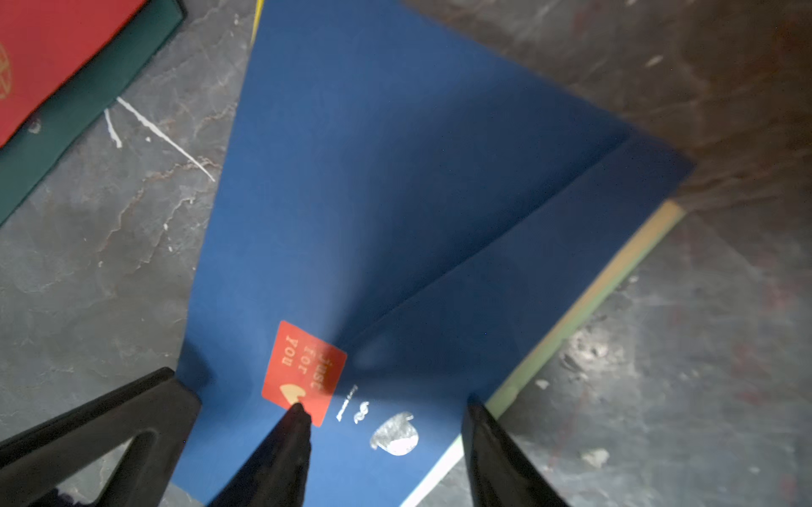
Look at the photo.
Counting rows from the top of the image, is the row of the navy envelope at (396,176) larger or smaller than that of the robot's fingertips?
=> Smaller.
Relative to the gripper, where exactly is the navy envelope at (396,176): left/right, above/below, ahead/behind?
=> Right: 0.1 centimetres, then up: 7.0 centimetres, then forward: 2.2 centimetres.
